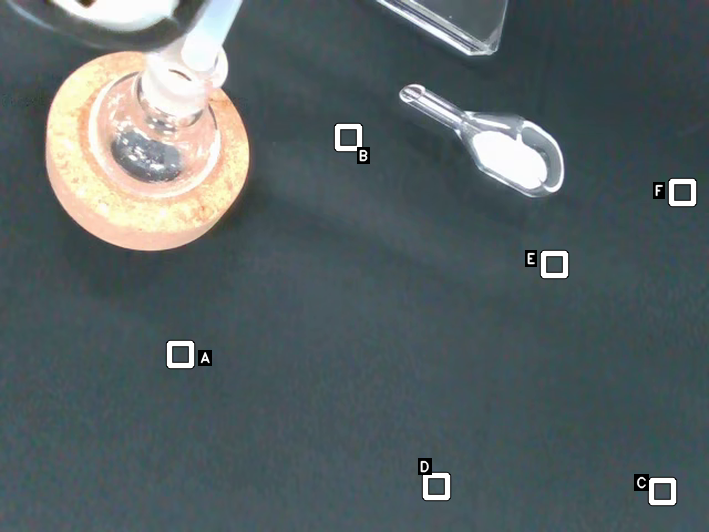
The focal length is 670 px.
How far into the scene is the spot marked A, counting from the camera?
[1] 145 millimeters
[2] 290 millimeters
[2]
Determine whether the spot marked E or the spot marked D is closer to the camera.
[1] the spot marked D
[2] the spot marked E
[1]
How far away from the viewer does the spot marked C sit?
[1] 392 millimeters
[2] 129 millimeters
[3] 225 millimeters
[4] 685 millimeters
[1]
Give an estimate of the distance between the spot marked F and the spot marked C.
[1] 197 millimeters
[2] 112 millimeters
[1]
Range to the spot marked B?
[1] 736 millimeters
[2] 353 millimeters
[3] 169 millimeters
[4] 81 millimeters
[2]
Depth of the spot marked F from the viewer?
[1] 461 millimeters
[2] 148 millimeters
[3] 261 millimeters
[1]
